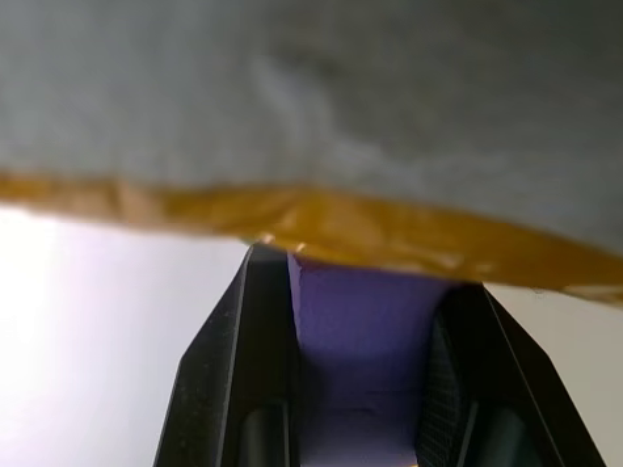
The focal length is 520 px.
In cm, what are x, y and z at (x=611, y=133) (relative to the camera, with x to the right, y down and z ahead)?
(3.6, -1.2, 6.2)

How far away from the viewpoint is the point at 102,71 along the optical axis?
0.210ft

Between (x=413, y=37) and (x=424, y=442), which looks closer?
(x=413, y=37)

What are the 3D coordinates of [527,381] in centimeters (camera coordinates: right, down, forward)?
(2.7, 1.8, 6.5)

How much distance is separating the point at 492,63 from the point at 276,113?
0.085 ft

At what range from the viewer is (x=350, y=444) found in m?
0.080

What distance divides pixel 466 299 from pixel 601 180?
0.078ft

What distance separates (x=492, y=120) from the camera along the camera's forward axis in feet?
0.199

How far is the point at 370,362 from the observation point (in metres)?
0.073

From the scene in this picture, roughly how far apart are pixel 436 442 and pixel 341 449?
0.049ft

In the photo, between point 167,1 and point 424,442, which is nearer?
point 167,1

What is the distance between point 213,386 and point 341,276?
0.021m

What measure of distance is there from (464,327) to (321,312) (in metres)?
0.019

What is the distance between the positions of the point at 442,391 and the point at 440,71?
41 mm

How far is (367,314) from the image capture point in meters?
0.069

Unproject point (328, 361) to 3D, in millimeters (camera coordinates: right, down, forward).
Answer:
(2, 18, 72)

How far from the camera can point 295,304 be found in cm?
6.9

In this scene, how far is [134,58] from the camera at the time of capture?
62 mm

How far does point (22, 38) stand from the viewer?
0.062 metres

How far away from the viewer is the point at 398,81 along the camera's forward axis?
5.9 cm
